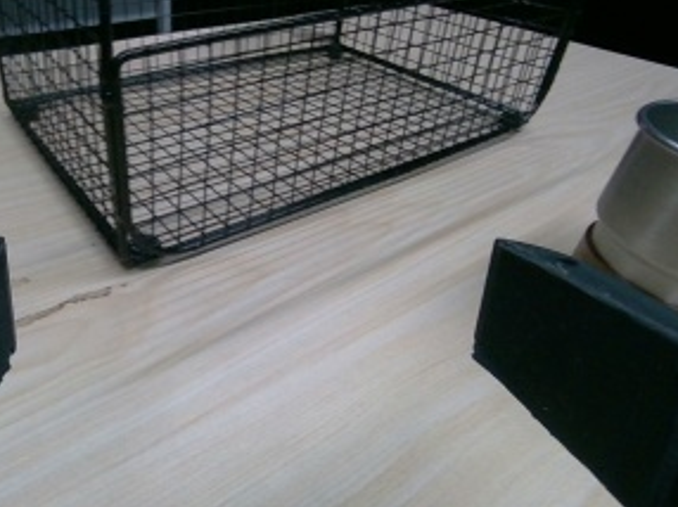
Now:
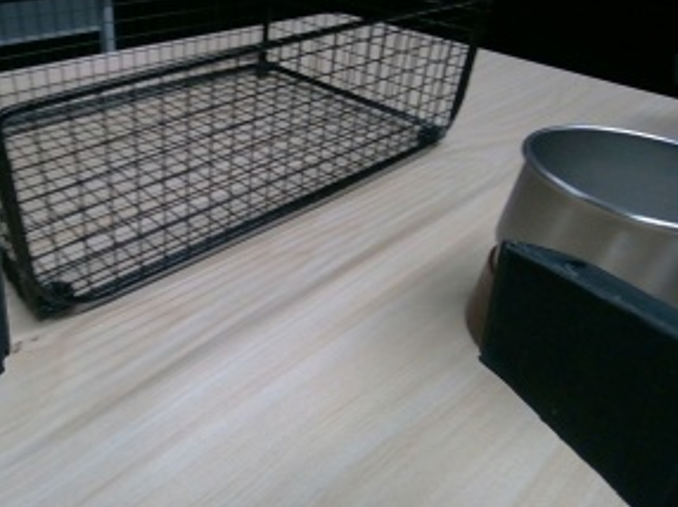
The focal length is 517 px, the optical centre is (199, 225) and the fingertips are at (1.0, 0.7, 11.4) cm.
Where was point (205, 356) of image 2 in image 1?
[289, 311]
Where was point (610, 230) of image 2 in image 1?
out of view
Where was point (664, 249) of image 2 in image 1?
out of view
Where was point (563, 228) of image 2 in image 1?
out of view
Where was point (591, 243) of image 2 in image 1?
out of view
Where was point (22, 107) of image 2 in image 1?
[139, 52]
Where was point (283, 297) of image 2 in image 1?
[365, 263]
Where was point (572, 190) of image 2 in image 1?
out of view
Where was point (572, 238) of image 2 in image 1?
out of view
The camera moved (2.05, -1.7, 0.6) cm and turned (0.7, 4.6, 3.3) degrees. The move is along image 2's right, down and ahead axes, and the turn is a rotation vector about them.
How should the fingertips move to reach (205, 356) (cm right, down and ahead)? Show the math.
Same point in image 1: (289, 311)
Lens distortion: small
With the camera's turn undone = (289, 311) rotated by (-0.7, -4.6, -3.3) degrees = (252, 312)
Shift in x = 252 - 205 = 47 px
Pixels from centre = 252 - 199 = 53 px
Depth = (focal length * move right - pixels from centre * move ahead) / shift = (517 * 2.05 - 53 * 0.6) / 47 = (1059.85 - 31.8) / 47 = 1028.05 / 47 = 21.9 cm
Right of the camera = (x - centre x) * depth / focal length = (205 - 199) * 21.9 / 517 = 0.3 cm
Down from the camera = (y - centre y) * depth / focal length = (356 - 225) * 21.9 / 517 = 5.5 cm
From the fingertips = (right, down, depth) - fingertips = (0.3, 5.5, 21.9) - (1.0, 0.7, 11.4) = (-0.7, 4.8, 10.5) cm
Between the fingers? no
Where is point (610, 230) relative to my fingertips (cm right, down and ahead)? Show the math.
Same point in image 1: out of view, so can't triangulate
Depth ≈ 15.8 cm
Right of the camera = (x - centre x) * depth / focal length = (610 - 199) * 15.8 / 517 = 12.6 cm
Down from the camera = (y - centre y) * depth / focal length = (230 - 225) * 15.8 / 517 = 0.2 cm
From the fingertips = (right, down, depth) - fingertips = (12.6, 0.2, 15.8) - (1.0, 0.7, 11.4) = (11.6, -0.5, 4.4) cm
Between the fingers? no
